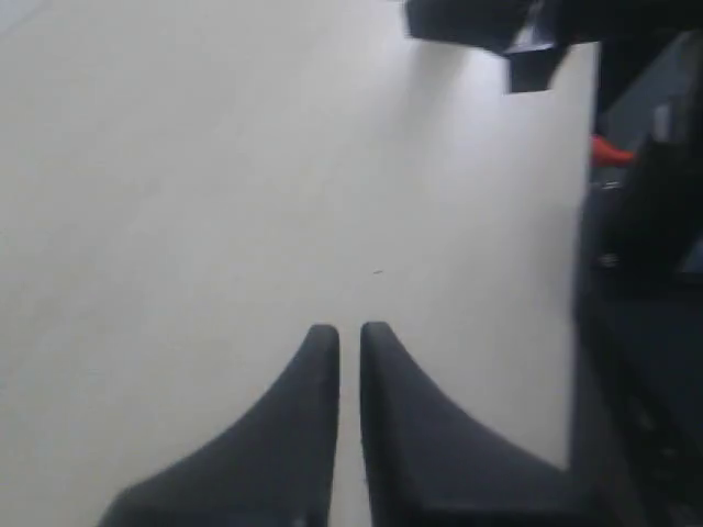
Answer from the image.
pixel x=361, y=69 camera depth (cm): 60.5
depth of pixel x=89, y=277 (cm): 42.4
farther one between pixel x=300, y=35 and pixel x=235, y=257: pixel x=300, y=35
